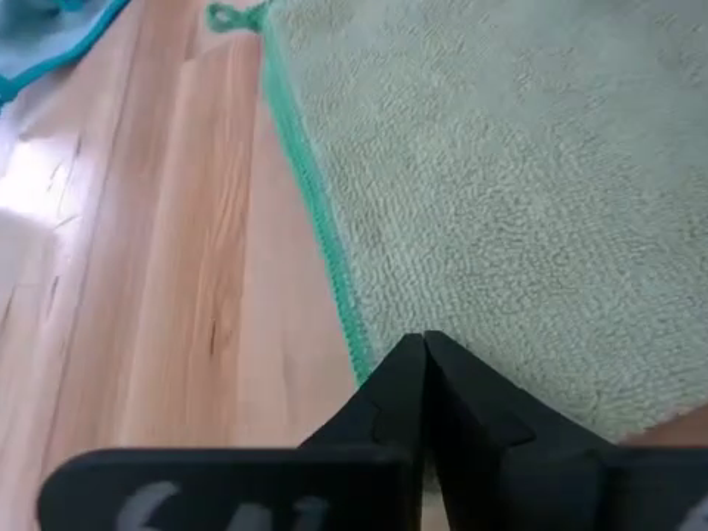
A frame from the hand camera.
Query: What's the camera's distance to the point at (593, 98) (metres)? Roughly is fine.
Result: About 0.12 m.
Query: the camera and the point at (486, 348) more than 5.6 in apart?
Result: No.
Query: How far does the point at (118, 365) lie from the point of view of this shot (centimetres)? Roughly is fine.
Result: 17 cm.
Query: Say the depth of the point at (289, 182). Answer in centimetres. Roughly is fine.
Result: It's about 17 cm away.
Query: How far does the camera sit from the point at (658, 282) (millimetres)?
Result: Close to 99 mm.
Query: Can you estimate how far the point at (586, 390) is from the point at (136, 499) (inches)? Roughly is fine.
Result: I'd say 3 in.
